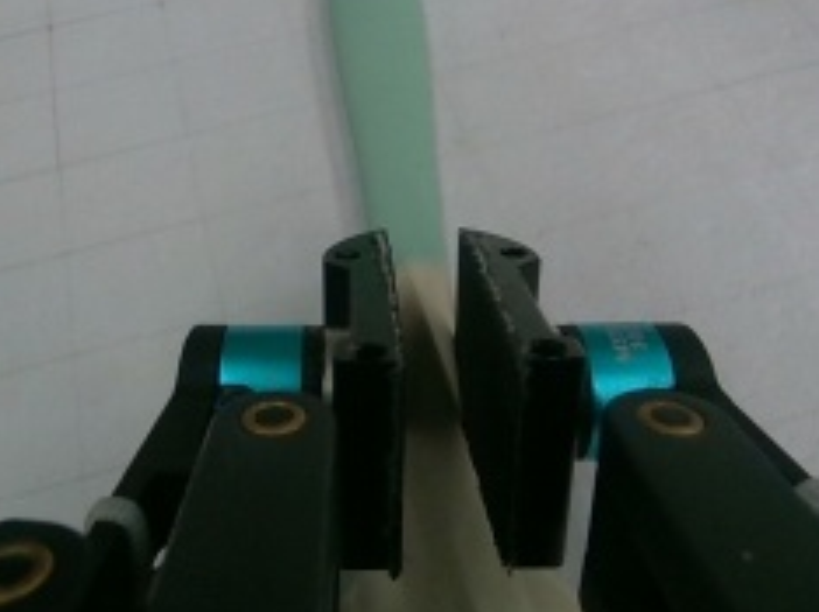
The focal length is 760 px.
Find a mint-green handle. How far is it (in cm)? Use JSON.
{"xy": [376, 1], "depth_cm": 14.9}
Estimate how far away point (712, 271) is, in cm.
11.8
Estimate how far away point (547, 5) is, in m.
0.15
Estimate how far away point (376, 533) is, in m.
0.08
